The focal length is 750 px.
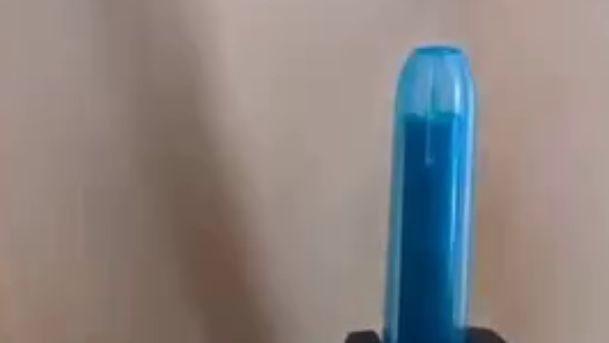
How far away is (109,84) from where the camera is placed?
0.123 metres

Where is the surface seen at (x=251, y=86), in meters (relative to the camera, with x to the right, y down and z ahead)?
(-0.008, -0.014, 0.123)

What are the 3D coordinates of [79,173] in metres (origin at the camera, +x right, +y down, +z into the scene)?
(-0.037, 0.001, 0.124)

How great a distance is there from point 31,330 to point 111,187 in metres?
0.028

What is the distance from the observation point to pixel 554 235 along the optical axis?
124 mm

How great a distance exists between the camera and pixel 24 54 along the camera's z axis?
0.404ft

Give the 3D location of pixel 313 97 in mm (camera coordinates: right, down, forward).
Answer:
(2, -12, 123)

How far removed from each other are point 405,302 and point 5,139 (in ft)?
0.239

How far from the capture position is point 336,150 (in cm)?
12.3

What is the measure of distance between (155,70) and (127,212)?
2.4 cm

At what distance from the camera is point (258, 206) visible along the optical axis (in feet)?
0.408

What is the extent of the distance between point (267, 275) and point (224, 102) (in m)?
0.029

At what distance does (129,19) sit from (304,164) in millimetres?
36

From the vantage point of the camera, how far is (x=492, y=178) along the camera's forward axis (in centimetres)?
12.3

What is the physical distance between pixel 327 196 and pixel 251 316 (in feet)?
0.079

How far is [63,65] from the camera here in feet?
0.404

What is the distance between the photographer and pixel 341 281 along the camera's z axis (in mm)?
125

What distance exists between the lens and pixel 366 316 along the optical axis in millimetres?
125
